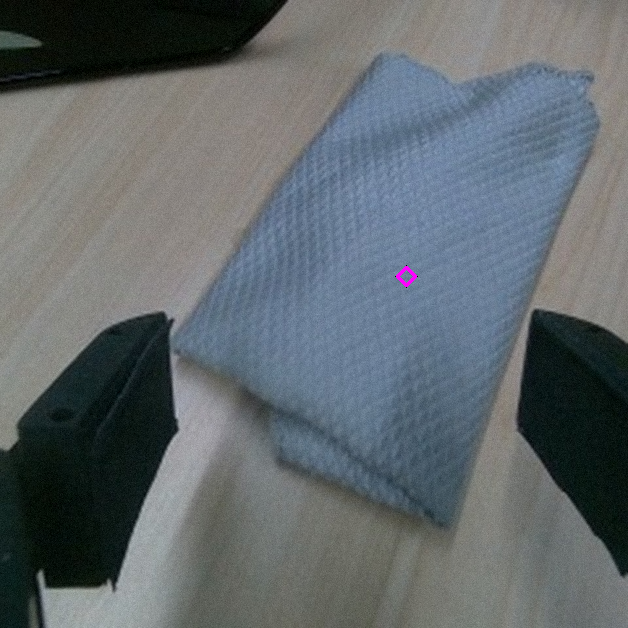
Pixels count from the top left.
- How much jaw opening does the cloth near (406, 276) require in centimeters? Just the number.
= 7.5
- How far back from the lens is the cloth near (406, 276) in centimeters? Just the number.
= 14.3
